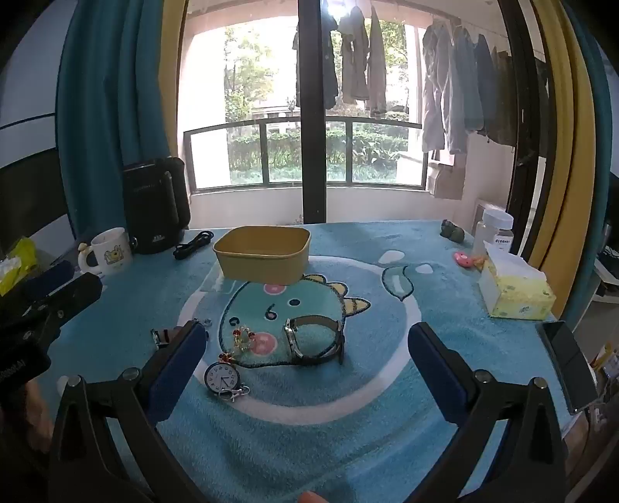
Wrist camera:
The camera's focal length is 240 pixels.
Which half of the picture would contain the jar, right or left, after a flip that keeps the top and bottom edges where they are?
Left.

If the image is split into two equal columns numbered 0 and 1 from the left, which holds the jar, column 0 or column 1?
Column 1.

